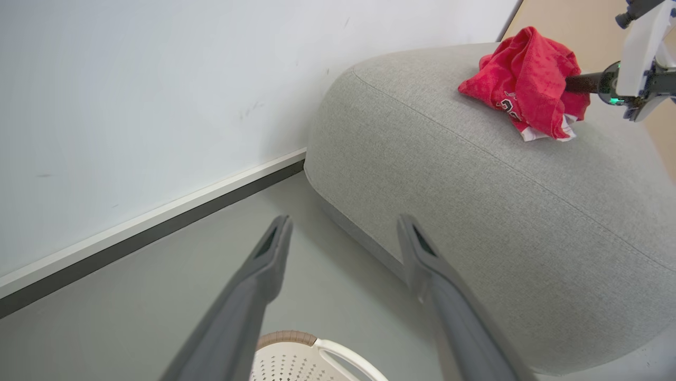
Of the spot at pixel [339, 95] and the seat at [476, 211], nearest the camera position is the seat at [476, 211].
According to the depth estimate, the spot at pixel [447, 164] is 13.0 inches from the camera.
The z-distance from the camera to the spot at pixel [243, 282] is 3.0 inches.
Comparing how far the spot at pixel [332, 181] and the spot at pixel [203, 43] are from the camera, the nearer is the spot at pixel [203, 43].
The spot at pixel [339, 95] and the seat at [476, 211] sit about 10.5 inches from each other.
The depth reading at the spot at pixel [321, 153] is 18.2 inches.
